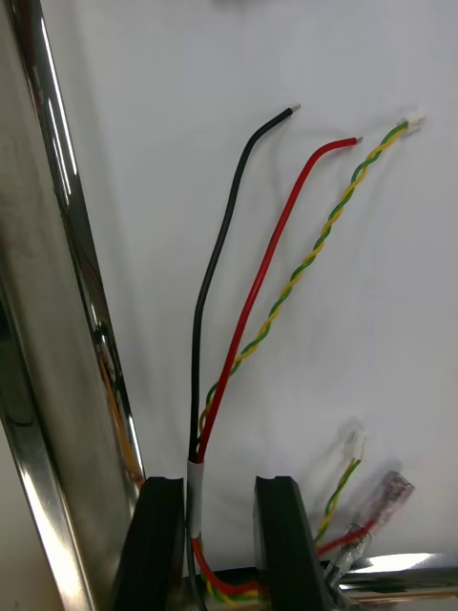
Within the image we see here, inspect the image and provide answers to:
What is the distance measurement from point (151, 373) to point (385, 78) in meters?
0.112

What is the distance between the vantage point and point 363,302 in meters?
0.116

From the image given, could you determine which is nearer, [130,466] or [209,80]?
[209,80]

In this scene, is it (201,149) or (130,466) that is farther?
(130,466)

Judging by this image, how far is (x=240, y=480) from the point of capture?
13.4 cm

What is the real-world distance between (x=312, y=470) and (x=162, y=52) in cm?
13.9

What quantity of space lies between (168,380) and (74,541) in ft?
0.177

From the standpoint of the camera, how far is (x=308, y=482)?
0.132 m

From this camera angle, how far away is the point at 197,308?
12.0cm

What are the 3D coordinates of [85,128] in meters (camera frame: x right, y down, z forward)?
(-0.040, -0.052, 0.110)

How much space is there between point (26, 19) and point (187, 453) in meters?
0.139

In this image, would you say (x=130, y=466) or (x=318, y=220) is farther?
(x=130, y=466)

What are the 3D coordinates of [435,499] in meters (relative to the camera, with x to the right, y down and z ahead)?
(0.075, 0.068, 0.130)

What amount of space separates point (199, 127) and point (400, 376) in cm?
9.9

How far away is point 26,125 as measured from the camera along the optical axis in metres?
0.100

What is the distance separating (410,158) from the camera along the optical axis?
10.6cm

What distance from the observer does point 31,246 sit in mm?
100

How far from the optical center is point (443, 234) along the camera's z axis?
11.0cm

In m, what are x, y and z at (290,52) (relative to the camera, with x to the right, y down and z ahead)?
(0.019, -0.069, 0.102)

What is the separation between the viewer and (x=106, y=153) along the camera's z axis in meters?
0.111
